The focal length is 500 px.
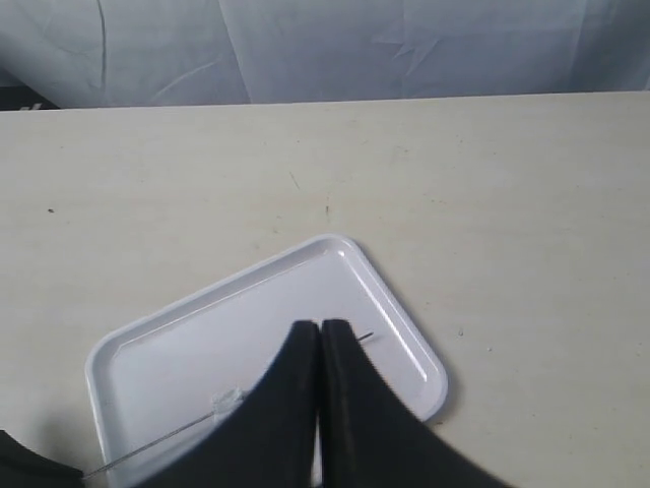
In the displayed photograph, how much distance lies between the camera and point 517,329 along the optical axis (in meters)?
0.426

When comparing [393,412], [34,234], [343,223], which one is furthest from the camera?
[34,234]

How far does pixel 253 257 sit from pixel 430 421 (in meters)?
0.224

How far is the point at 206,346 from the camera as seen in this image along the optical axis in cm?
44.3

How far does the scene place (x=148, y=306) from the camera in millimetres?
479

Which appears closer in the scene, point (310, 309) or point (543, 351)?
point (543, 351)

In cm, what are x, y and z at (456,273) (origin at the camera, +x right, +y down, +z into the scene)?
(12.4, 4.8, 46.6)

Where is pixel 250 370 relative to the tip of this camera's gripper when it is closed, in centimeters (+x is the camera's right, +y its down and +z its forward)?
(-6.1, 9.3, 30.3)

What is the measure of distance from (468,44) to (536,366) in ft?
1.517

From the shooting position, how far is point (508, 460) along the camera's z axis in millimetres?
364

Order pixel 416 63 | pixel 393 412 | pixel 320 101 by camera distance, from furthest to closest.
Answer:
pixel 320 101 → pixel 416 63 → pixel 393 412

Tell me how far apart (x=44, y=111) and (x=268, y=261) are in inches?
17.53

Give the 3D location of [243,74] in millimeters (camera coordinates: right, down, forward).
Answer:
(-125, -232, 789)

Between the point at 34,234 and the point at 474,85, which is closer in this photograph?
the point at 34,234

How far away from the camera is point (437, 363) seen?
1.322ft

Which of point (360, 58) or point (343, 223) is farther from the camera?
point (360, 58)

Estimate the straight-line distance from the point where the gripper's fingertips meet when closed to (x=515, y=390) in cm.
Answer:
32.9

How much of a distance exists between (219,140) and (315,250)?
0.220 m

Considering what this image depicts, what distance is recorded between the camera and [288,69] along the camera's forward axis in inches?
30.20

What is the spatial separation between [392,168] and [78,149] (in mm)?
398

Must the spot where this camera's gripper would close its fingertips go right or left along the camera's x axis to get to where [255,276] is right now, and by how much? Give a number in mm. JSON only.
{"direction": "left", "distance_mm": 64}

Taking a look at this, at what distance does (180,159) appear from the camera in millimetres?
609

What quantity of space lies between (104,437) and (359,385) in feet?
1.258

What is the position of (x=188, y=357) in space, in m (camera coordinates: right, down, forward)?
(-0.117, 0.117, 0.437)

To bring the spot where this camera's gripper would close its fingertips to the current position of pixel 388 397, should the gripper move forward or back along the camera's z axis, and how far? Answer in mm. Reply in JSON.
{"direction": "back", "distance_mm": 36}

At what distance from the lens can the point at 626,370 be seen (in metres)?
0.395

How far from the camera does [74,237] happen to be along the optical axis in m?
0.546
